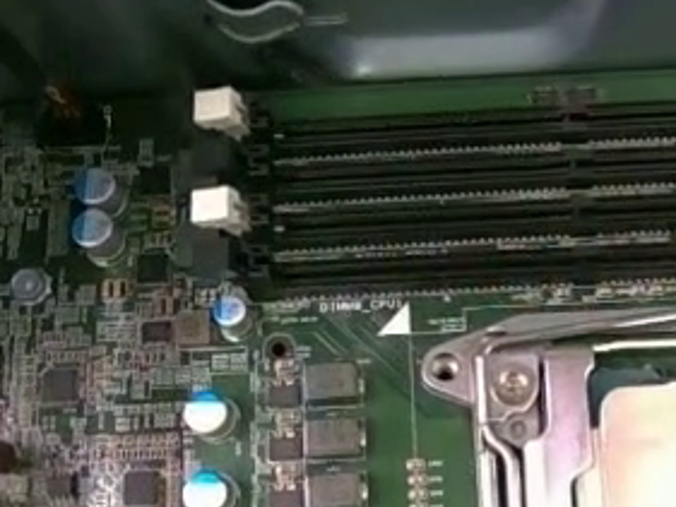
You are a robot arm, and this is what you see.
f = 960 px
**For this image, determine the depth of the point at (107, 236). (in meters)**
Estimated at 0.191 meters.

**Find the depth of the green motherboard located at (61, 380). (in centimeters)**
I'd say 19.0 centimeters.

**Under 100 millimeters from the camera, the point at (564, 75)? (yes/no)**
No.

